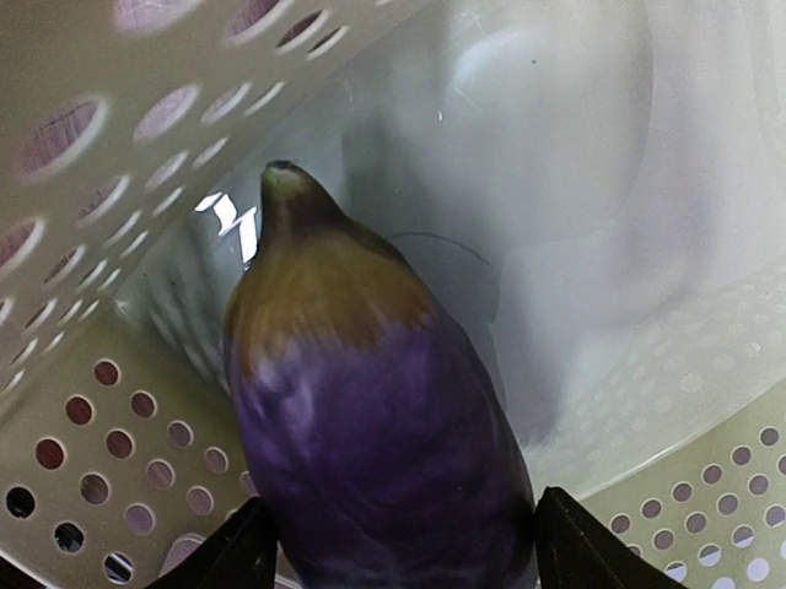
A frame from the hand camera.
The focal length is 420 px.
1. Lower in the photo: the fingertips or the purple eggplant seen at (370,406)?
the fingertips
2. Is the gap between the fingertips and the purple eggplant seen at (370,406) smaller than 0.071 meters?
yes
